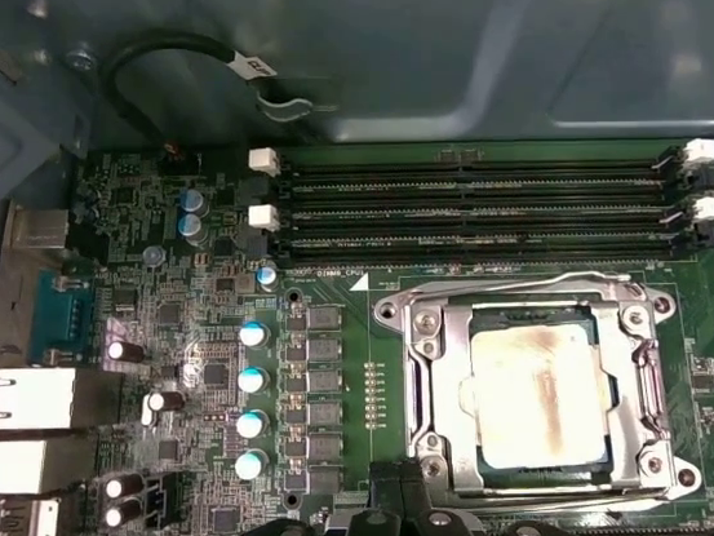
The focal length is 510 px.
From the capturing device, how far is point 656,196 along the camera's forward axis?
178 mm

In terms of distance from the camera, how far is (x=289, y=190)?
0.176m

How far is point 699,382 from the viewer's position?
0.166 metres

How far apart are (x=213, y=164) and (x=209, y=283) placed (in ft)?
0.146

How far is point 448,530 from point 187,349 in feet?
0.349

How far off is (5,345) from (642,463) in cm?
19.7

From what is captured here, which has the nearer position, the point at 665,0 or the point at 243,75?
the point at 665,0

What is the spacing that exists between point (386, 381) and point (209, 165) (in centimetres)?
10.0

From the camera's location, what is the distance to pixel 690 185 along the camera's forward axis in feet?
0.550

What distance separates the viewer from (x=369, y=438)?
0.164 m

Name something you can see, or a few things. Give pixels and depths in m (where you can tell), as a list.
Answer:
- thin wire lever (579, 274)
- cpu cover (430, 395): 0.163 m

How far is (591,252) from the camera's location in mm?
176

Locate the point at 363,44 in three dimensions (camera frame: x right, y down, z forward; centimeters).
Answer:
(0.2, -6.3, 14.6)

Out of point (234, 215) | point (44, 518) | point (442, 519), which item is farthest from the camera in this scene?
point (234, 215)

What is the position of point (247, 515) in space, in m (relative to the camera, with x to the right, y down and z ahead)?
(-0.035, 0.079, 0.160)

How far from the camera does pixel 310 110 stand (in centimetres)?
17.3

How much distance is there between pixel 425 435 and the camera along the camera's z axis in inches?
6.30
